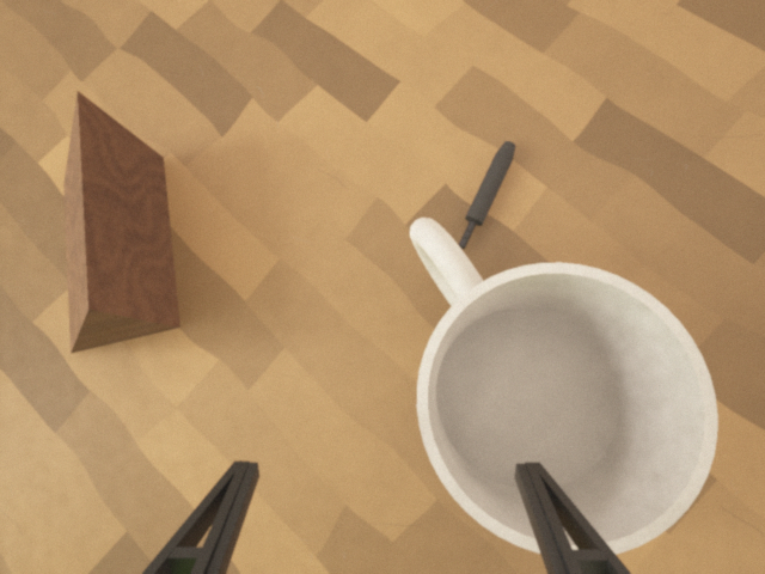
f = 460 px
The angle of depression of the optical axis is 75 degrees.
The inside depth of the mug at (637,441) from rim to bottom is 0.065 meters.
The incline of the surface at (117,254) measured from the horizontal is 90 degrees.
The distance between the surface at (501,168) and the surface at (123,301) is 0.174 meters.
